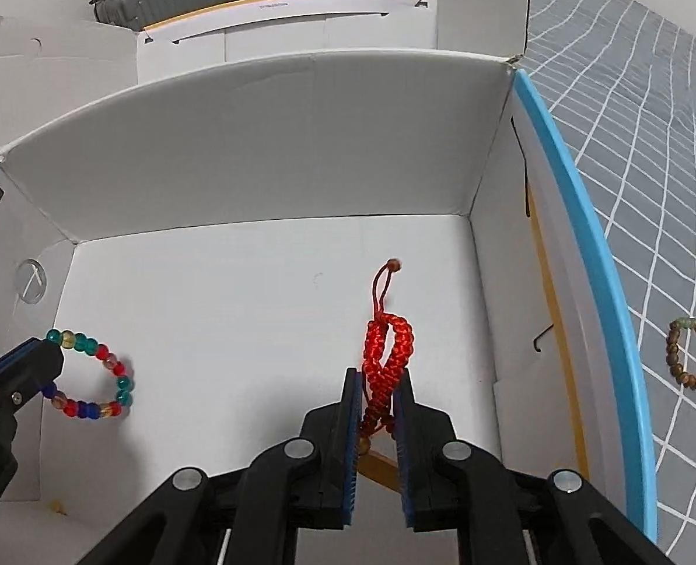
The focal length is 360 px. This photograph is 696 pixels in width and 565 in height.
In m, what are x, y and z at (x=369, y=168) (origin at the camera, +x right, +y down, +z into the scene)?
(0.012, -0.065, 0.198)

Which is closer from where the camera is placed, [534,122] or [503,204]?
[534,122]

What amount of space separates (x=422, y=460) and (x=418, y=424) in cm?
1.3

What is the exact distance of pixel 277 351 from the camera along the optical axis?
0.661 feet

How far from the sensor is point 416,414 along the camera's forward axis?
0.086 meters

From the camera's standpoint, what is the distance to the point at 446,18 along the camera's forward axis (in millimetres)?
259

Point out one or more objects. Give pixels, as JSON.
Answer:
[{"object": "red braided cord bracelet", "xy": [387, 356]}, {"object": "brown bead bracelet", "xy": [691, 356]}, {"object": "grey checked bedspread", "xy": [691, 175]}]

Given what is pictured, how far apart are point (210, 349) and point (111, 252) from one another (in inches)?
5.19

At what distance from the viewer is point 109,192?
20.4cm

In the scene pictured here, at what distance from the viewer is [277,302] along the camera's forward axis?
0.706 feet

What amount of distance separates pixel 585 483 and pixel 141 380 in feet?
0.766

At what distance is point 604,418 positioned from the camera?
0.078 metres

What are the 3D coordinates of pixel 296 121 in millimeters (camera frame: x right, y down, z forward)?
(-27, -81, 168)

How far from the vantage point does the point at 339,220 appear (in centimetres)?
23.9

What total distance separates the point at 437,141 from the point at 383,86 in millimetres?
45

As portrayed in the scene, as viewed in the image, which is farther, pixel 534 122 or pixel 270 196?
pixel 270 196

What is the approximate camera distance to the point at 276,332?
8.14 inches

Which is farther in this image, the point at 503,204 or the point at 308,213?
the point at 308,213
